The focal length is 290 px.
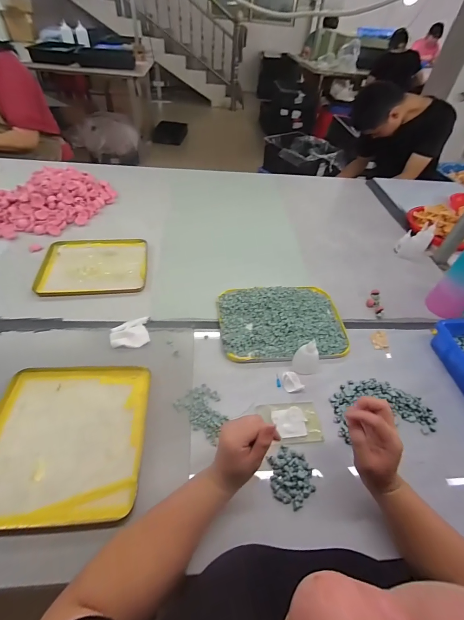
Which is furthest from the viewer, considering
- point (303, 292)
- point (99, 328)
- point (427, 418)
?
point (303, 292)

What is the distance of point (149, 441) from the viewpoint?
0.477m

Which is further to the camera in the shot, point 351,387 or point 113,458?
point 351,387

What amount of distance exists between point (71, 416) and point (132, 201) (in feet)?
2.466

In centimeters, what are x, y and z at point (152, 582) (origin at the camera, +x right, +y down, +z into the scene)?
(-8.9, 30.5, 33.1)

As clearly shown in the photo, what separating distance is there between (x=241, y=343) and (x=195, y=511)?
1.011 ft

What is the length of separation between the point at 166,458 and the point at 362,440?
289 mm

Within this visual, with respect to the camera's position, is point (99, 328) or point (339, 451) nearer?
point (339, 451)

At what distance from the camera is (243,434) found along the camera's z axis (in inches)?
14.68

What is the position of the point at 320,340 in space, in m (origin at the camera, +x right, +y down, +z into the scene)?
(0.190, 0.065, 0.630)

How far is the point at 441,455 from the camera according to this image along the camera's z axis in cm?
50.4

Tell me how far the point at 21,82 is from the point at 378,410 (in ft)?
5.563

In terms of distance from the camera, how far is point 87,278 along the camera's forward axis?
2.358 ft

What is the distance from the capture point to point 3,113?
123.0 cm

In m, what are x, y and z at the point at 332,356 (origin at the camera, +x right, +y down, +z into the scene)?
(0.209, 0.097, 0.611)

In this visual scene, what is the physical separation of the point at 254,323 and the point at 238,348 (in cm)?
8.3

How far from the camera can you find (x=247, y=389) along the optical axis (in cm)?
56.1

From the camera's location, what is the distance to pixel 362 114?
1364mm

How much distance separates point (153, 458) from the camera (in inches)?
17.99

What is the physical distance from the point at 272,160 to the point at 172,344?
2297 mm

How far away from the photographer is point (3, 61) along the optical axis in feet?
3.751

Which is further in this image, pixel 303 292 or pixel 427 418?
pixel 303 292

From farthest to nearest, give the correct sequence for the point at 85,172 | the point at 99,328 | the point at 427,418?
the point at 85,172
the point at 99,328
the point at 427,418
